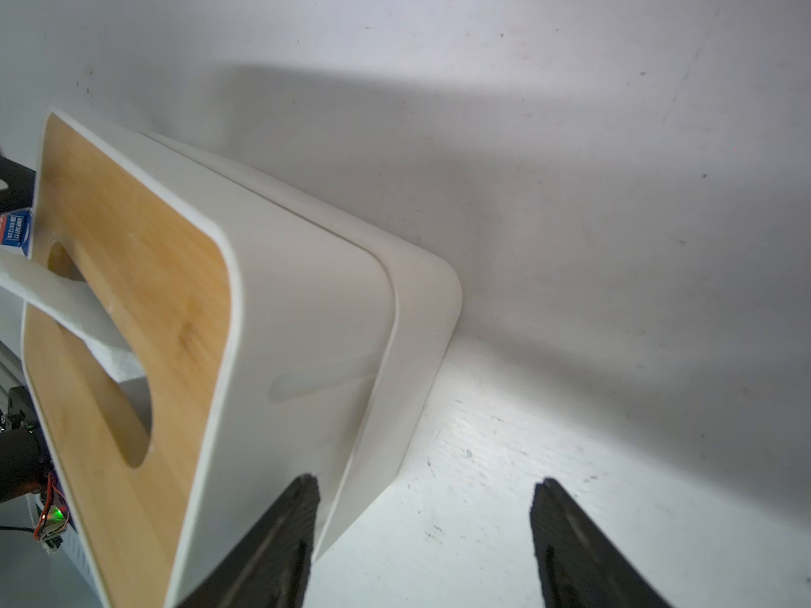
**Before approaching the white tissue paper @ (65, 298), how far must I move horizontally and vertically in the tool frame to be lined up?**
14.3 centimeters left; 2.8 centimeters up

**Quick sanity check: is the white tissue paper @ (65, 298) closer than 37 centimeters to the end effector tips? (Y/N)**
Y

